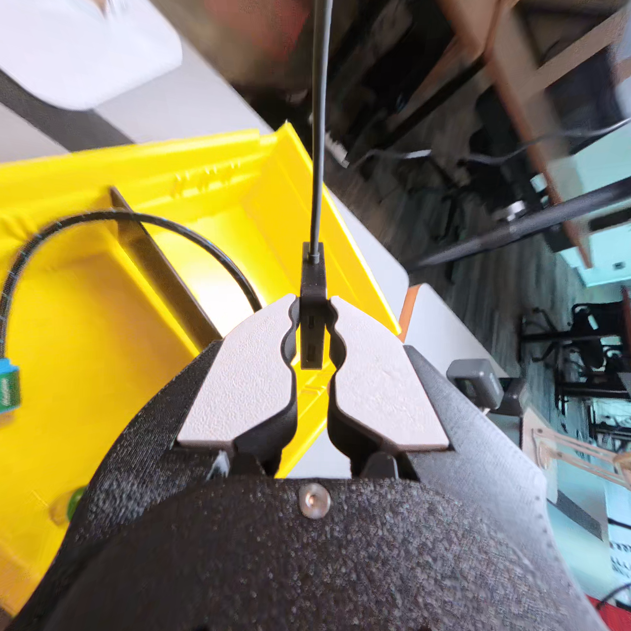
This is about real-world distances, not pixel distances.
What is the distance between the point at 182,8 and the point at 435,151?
196.1 centimetres

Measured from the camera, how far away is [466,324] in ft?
6.73

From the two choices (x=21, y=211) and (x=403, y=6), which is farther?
(x=403, y=6)

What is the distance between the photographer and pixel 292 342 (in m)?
0.10

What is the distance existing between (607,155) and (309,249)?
5225 mm

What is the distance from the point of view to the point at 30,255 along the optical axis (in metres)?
0.16

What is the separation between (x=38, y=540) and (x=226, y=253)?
239 millimetres

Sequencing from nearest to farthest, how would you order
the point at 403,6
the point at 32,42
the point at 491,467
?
the point at 491,467 < the point at 32,42 < the point at 403,6

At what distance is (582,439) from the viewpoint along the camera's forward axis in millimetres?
3272

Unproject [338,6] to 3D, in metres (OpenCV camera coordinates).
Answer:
(0.150, -2.055, 1.760)

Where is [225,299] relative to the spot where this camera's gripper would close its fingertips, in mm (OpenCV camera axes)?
(-90, -8, 125)

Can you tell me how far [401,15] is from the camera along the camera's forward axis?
7.399 ft

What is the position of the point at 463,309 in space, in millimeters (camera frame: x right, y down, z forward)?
(1158, -47, 2067)

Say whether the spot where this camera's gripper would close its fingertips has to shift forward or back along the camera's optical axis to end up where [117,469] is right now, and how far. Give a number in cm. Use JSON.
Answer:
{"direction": "back", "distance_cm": 8.7}

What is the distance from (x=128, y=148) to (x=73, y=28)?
20.3 cm

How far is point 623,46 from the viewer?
0.26m

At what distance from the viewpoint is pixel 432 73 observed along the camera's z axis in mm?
1723

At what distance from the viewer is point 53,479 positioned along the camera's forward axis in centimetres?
17.8

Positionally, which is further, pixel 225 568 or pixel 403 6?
pixel 403 6

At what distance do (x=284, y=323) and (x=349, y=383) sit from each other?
3.8 cm

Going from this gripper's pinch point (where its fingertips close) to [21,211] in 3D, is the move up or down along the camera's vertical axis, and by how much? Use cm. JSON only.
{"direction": "up", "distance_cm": 4.6}

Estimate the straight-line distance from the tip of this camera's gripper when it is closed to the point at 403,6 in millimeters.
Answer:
1390

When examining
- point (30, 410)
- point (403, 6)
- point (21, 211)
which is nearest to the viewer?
point (21, 211)

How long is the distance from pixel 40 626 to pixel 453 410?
0.09m

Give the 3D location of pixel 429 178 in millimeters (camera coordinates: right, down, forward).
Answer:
(901, -1080, 2089)

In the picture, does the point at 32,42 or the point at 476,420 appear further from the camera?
the point at 32,42

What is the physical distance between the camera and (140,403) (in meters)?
0.21
